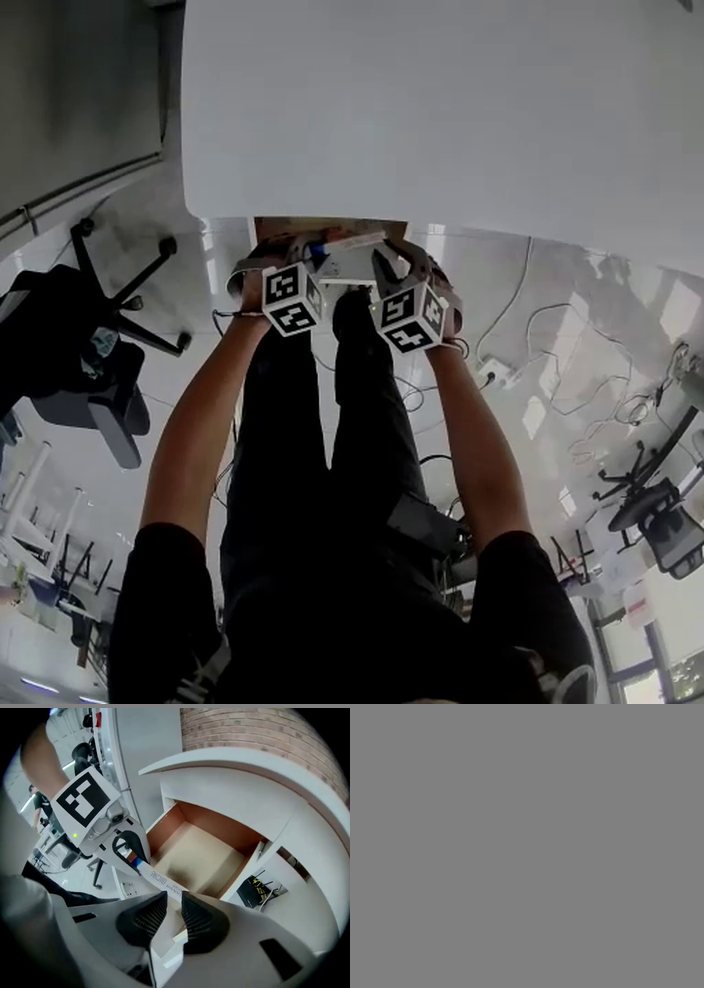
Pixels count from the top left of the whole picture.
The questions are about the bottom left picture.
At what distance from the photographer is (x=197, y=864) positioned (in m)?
0.26

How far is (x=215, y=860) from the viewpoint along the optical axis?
243mm

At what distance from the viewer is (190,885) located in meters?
0.25

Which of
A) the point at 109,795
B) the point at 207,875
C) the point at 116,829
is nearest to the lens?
the point at 109,795

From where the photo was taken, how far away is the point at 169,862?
0.973ft

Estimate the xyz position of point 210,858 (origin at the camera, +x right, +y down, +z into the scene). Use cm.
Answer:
(11.1, 2.9, 25.1)

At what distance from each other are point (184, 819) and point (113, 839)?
27.5 centimetres

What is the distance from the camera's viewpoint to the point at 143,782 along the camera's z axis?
0.42 meters

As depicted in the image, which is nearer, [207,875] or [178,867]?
[207,875]

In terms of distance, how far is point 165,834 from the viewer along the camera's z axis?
1.040 feet

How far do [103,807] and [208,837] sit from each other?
0.29 m

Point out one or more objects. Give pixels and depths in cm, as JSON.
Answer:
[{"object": "desk drawer", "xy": [202, 850], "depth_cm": 26.8}]

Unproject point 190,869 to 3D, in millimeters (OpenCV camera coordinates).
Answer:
(48, 69, 262)

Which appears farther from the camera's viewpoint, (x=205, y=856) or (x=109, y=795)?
(x=205, y=856)

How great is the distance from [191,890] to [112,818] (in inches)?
10.57

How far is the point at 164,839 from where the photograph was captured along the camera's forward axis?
1.071 feet

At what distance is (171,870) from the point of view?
0.28 meters

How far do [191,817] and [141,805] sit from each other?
43.9 cm
